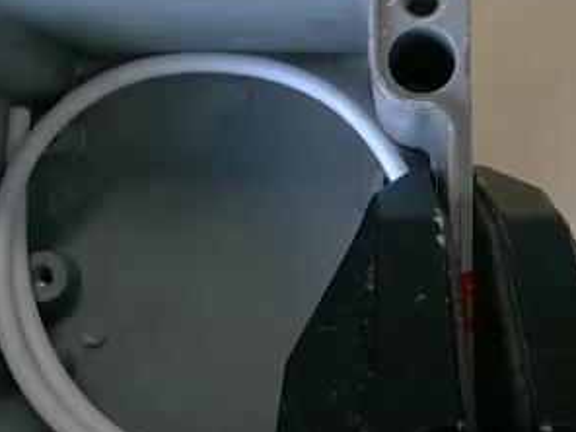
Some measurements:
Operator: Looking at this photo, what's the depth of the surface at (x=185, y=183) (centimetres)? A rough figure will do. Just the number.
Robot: 11
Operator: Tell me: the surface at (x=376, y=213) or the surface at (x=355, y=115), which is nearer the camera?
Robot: surface at (x=376, y=213)
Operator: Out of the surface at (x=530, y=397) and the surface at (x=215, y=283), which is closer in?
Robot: surface at (x=530, y=397)
